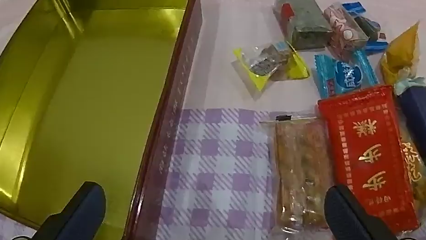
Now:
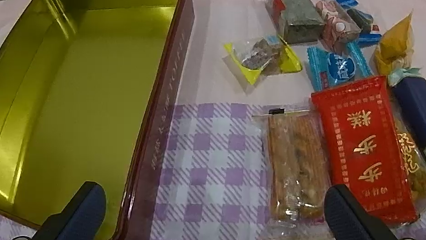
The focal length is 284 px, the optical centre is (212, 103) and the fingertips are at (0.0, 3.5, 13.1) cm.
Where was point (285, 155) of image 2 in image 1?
[291, 162]
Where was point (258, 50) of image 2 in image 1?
[266, 56]
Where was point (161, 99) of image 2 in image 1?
[169, 102]
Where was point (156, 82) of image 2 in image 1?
[166, 85]
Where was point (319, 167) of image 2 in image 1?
[324, 175]
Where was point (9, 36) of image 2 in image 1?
[15, 33]
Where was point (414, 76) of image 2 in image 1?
[419, 85]
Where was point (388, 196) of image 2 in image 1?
[391, 205]
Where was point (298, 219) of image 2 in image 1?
[302, 225]
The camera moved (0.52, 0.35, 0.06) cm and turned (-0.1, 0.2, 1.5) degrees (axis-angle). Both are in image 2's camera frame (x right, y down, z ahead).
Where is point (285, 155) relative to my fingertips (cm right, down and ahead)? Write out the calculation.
In image 1: (291, 162)
Lens distortion: small
With the camera's turn undone = (291, 162) rotated by (0.1, -0.2, -1.5) degrees = (291, 159)
Shift in x = 291 − 285 = 6 px, too small to triangulate
Estimated depth ≈ 17.9 cm
Right of the camera = (x − centre x) × depth ÷ focal length = (285 − 212) × 17.9 ÷ 284 = 4.6 cm
Down from the camera = (y − centre y) × depth ÷ focal length = (155 − 103) × 17.9 ÷ 284 = 3.3 cm
Offset = (right, down, depth) − fingertips = (4.6, 3.3, 17.9) − (0.0, 3.5, 13.1) = (4.6, -0.2, 4.8) cm
Would closing now pinch that exact spot? no
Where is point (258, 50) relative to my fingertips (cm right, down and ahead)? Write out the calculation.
In image 1: (266, 56)
Lens distortion: small
With the camera's turn undone = (266, 56) rotated by (0.1, -0.2, -1.5) degrees = (264, 54)
Shift in x = 264 − 258 = 6 px, too small to triangulate
Estimated depth ≈ 22.1 cm
Right of the camera = (x − centre x) × depth ÷ focal length = (258 − 212) × 22.1 ÷ 284 = 3.6 cm
Down from the camera = (y − centre y) × depth ÷ focal length = (50 − 103) × 22.1 ÷ 284 = -4.1 cm
Offset = (right, down, depth) − fingertips = (3.6, -4.1, 22.1) − (0.0, 3.5, 13.1) = (3.6, -7.6, 9.0) cm
Would closing now pinch that exact spot? no
